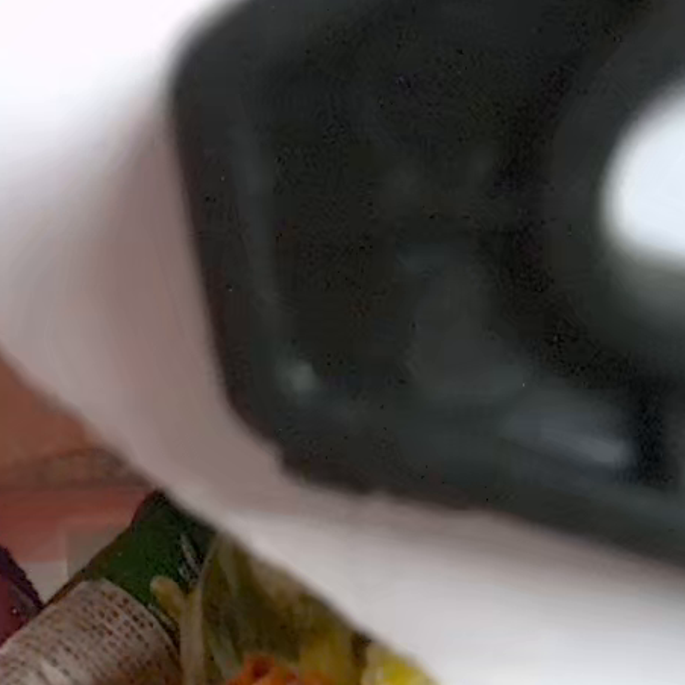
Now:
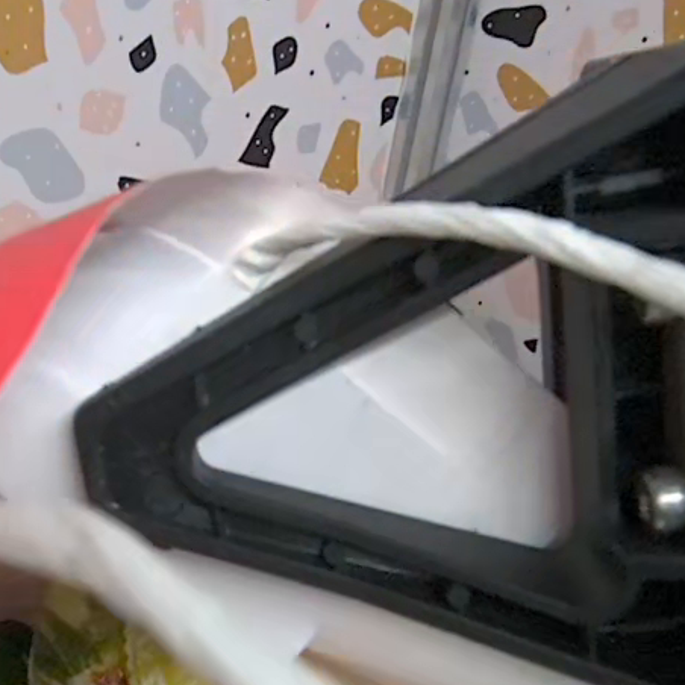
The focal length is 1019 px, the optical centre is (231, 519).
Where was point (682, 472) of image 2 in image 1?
moved
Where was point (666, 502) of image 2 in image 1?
moved
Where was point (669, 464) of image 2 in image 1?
moved
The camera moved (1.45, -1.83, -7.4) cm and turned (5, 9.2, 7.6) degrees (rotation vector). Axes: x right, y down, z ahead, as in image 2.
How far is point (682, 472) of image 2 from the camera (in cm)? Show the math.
Same point in image 1: it moved, so can't triangulate
Depth ≈ 10.8 cm
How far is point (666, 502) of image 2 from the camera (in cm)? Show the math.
Same point in image 1: it moved, so can't triangulate
Depth ≈ 10.7 cm
